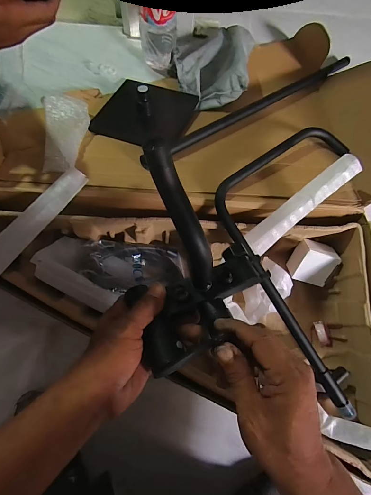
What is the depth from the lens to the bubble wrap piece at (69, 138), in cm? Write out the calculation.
Edges: (64, 94), (64, 172)
True size across the line of sight ≈ 16.7 cm
Apparent size = 172 - 94 = 78 px
Focal length ≈ 290 px
Depth = focal length · true size / apparent size = 290 · 16.7 / 78 = 62.1 cm
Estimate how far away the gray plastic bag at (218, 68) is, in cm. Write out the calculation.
Edges: (219, 27), (219, 107)
True size across the line of sight ≈ 19.2 cm
Apparent size = 107 - 27 = 80 px
Depth = focal length · true size / apparent size = 290 · 19.2 / 80 = 69.6 cm
